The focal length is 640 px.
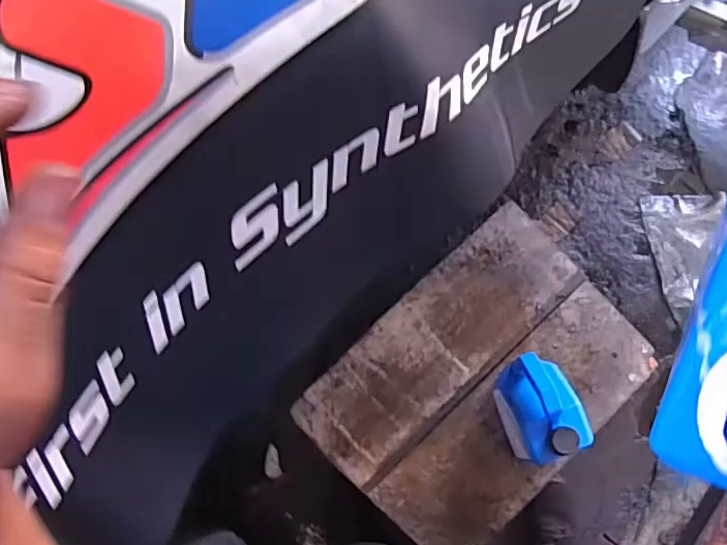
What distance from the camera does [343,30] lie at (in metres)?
0.301

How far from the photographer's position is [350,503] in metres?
1.481

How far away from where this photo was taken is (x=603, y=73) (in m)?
1.036

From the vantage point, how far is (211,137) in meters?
0.299

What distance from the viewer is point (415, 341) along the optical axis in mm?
1063

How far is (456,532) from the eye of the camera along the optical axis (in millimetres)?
968

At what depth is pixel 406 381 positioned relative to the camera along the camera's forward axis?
1.048 m

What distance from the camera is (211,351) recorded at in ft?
1.210
